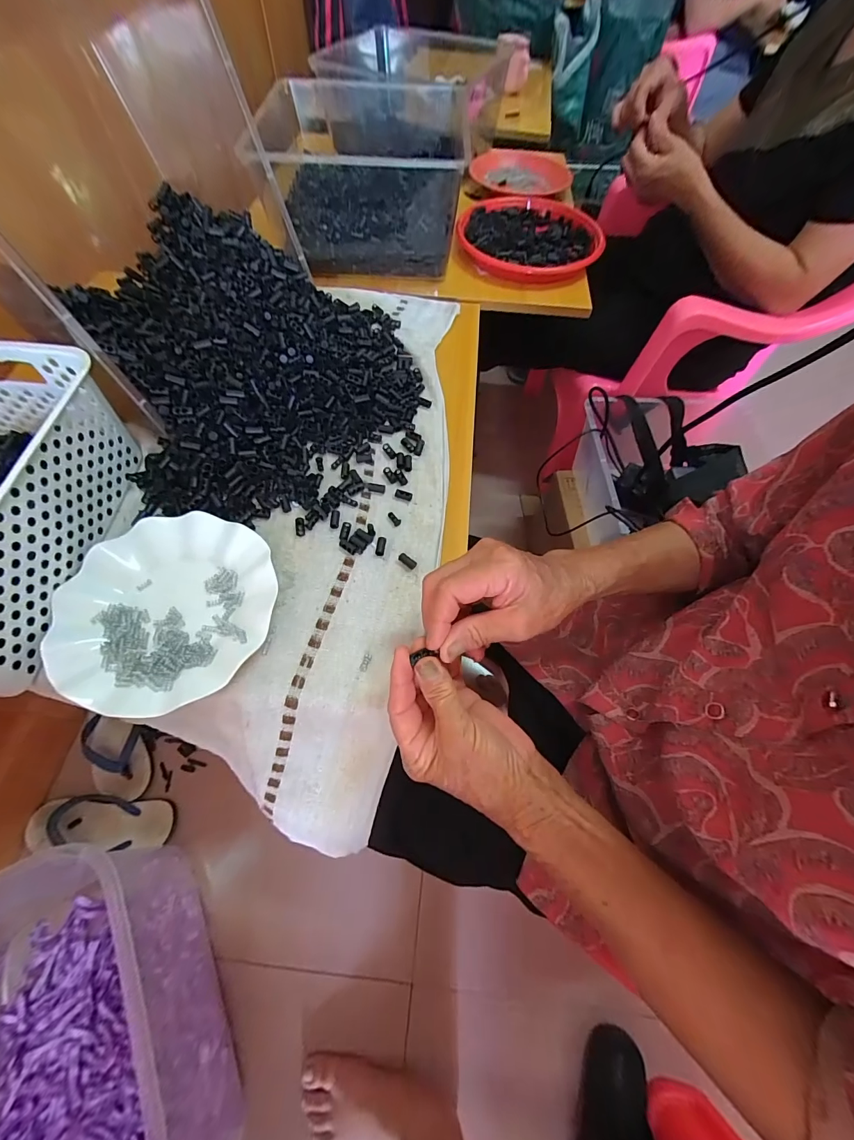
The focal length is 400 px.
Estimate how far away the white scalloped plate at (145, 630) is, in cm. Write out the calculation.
Edges: (50, 609), (274, 609)
Real size ≈ 20.2 cm
Apparent size = 274 - 50 = 224 px
Depth = focal length * real size / apparent size = 400 * 20.2 / 224 = 36.1 cm
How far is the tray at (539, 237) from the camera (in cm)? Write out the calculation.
Edges: (457, 241), (605, 241)
Real size ≈ 25.1 cm
Apparent size = 605 - 457 = 148 px
Depth = focal length * real size / apparent size = 400 * 25.1 / 148 = 67.8 cm
